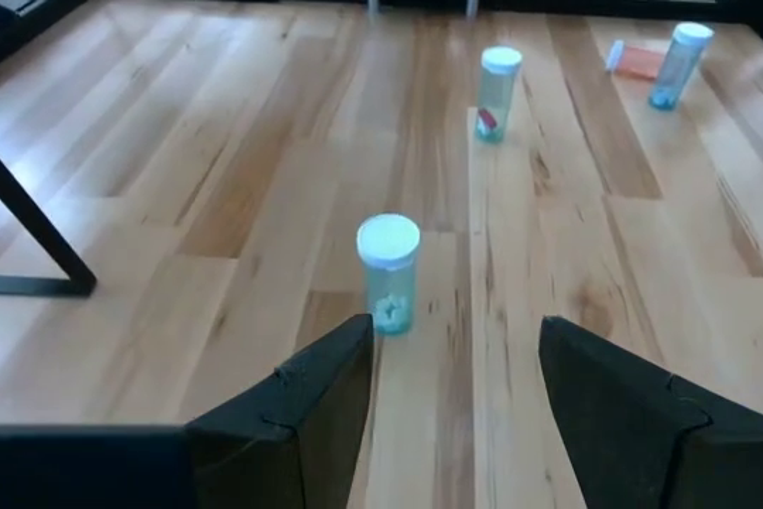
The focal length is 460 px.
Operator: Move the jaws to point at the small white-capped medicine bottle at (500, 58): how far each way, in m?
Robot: 0.039 metres right / 0.076 metres up
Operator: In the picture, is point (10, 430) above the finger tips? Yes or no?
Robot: no
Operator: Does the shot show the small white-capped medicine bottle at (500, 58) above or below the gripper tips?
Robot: above
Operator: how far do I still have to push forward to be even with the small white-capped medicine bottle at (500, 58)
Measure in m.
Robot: 0.229 metres
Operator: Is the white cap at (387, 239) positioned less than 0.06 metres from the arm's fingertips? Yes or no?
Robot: no
